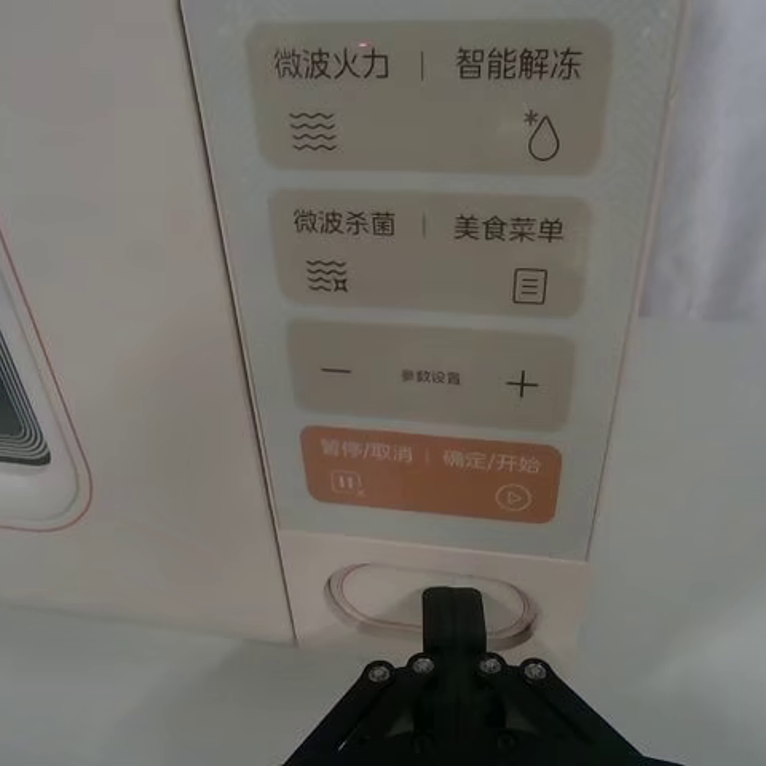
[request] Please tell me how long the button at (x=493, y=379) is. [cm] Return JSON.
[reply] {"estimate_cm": 5.8}
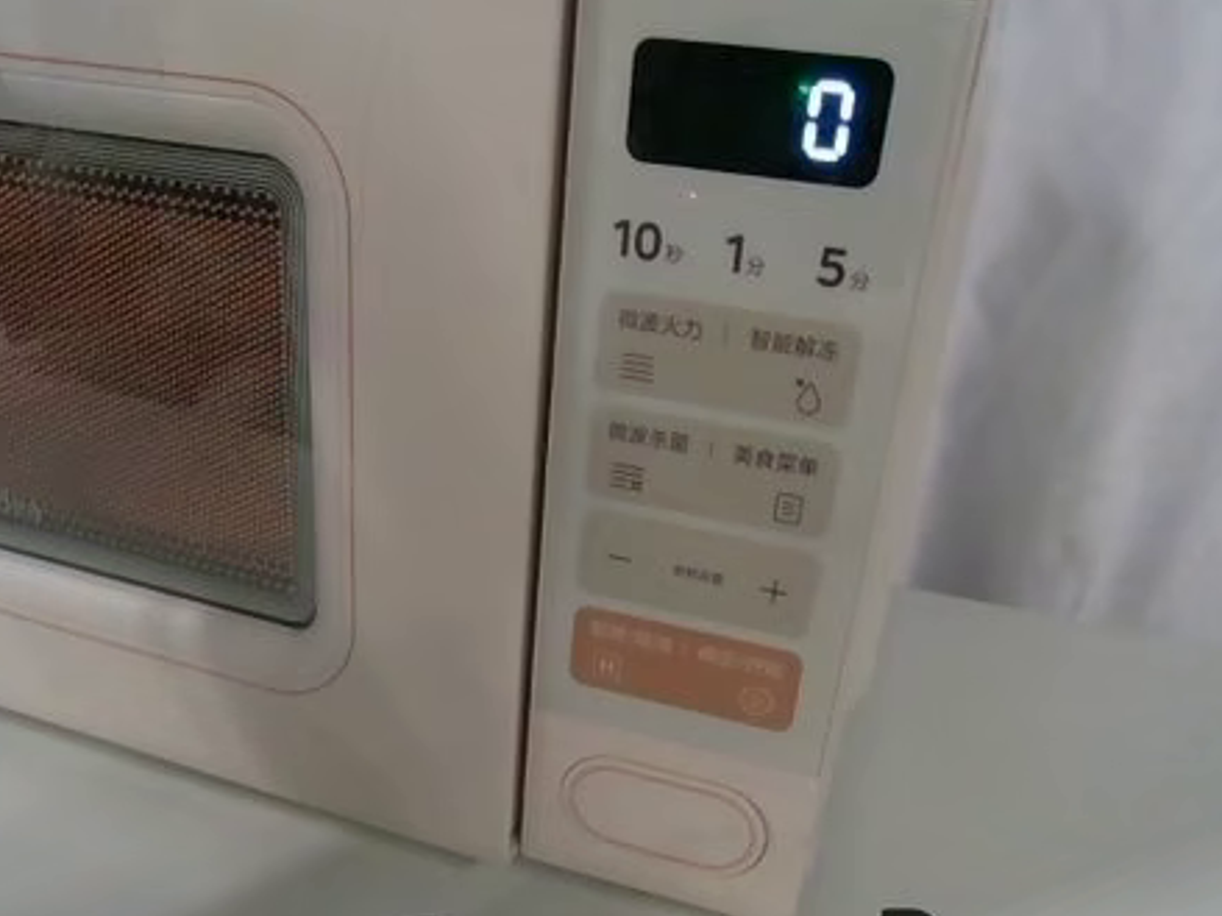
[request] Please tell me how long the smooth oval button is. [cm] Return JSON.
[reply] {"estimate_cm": 5.6}
